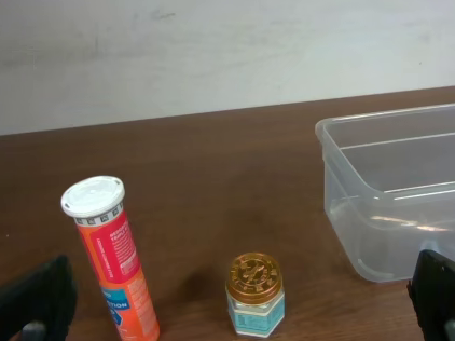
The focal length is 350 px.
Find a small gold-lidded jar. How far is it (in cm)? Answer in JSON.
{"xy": [253, 277], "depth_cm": 24.2}
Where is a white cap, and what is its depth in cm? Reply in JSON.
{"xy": [93, 195], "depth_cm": 19.7}
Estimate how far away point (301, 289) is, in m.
0.293
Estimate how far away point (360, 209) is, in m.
0.271
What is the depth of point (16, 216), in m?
0.401
